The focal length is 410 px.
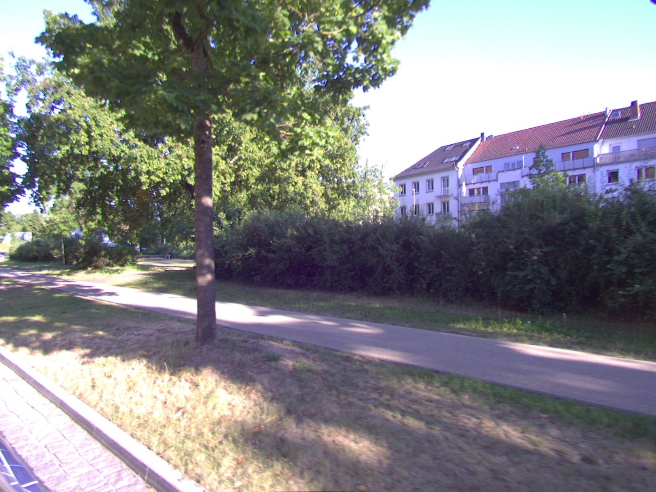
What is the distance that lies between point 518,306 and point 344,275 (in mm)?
4430

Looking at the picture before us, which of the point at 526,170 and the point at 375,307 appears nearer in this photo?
the point at 375,307

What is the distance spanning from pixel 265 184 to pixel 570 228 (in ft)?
49.5

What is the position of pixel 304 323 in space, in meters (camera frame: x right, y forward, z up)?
(-0.59, 10.04, -1.85)

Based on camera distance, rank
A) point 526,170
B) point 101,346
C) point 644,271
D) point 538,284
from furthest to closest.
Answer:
point 526,170 → point 101,346 → point 538,284 → point 644,271

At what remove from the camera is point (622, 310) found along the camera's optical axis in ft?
20.4

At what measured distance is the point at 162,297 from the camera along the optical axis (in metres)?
16.7

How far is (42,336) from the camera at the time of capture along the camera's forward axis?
10.2m

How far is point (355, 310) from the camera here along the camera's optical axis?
10154 millimetres

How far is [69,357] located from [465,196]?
172ft

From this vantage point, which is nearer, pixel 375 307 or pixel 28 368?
pixel 28 368

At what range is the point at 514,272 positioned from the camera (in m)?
6.96

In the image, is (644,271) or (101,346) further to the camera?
(101,346)

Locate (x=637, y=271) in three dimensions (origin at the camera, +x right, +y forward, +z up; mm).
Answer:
(4495, 6030, -357)

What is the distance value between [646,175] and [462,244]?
41979mm

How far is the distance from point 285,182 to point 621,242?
37.4ft

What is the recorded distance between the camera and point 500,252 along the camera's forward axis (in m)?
8.03

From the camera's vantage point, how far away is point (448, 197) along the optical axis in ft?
185

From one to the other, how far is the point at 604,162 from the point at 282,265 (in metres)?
44.9

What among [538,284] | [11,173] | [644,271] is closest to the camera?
[644,271]

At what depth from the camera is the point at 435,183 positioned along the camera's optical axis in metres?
57.8

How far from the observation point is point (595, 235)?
7105mm

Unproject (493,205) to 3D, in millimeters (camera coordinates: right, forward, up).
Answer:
(20678, 51431, 4927)
